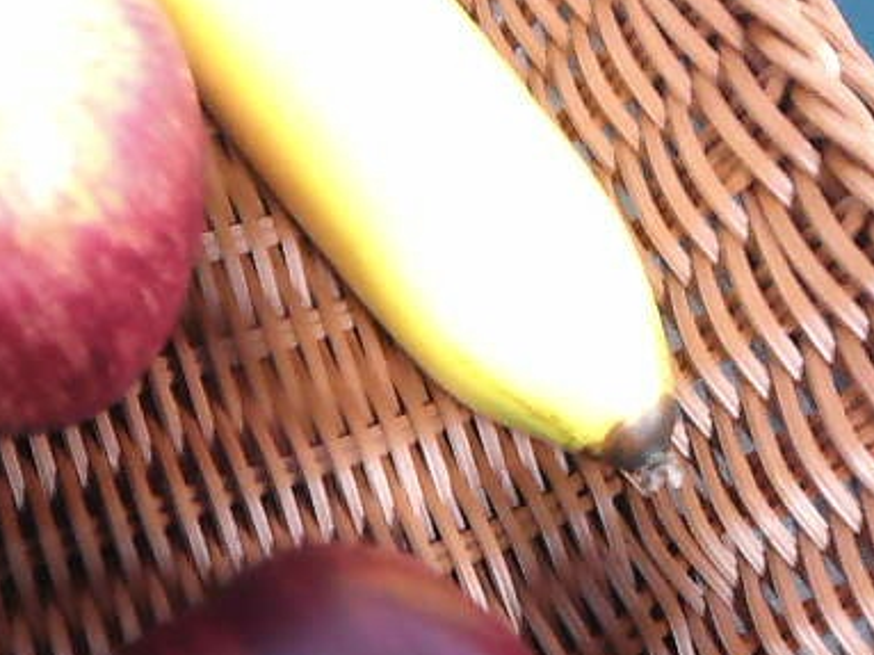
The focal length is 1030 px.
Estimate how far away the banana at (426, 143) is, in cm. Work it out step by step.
Physical size ≈ 3.7 cm
Endpoints: (311, 235), (515, 73)
Size in the image = √((515 - 311)² + (235 - 73)²) = 260 px
Depth = focal length × physical size / size in the image = 1030 × 3.7 / 260 = 14.7 cm
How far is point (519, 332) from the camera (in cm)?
14.0
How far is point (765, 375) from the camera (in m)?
0.147
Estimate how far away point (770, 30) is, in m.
0.140
